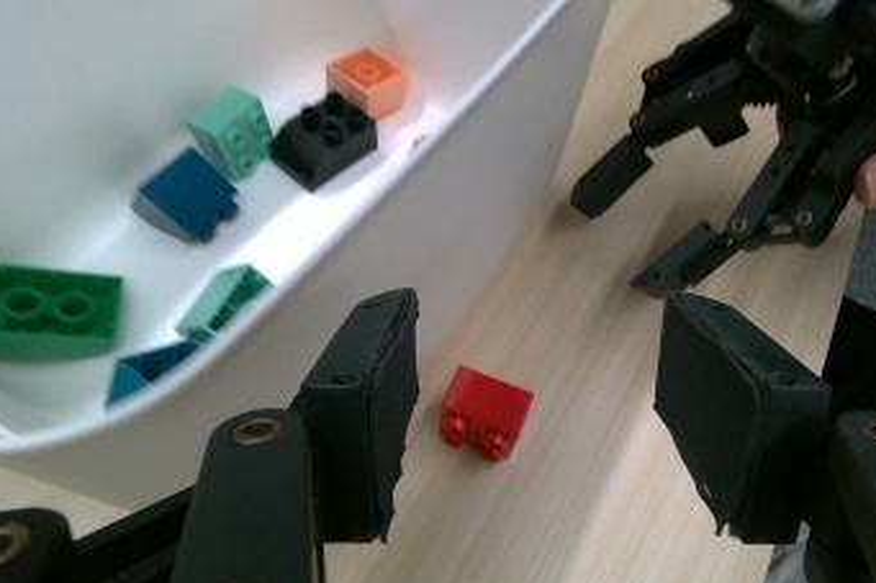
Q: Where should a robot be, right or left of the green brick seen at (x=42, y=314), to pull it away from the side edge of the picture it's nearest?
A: right
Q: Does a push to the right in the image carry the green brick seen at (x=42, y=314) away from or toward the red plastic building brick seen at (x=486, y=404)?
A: toward
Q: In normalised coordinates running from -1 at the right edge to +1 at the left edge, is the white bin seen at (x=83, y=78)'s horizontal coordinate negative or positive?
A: positive
